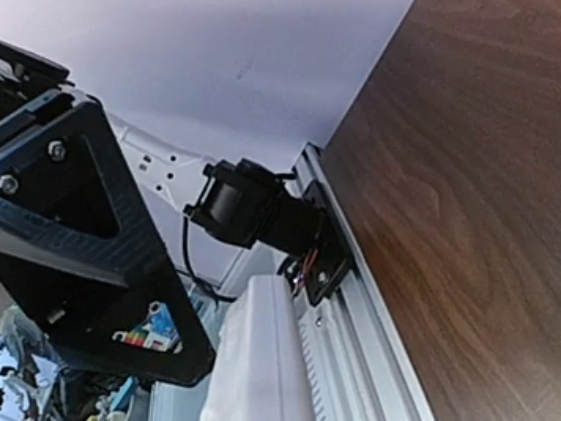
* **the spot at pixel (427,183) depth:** 18.4 inches
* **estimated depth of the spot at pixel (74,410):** 119.8 inches
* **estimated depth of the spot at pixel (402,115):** 22.0 inches
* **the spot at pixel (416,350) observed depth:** 15.0 inches
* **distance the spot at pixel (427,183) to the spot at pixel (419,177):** 0.7 inches
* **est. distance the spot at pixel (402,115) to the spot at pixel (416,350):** 10.7 inches
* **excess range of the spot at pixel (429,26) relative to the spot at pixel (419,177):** 4.0 inches
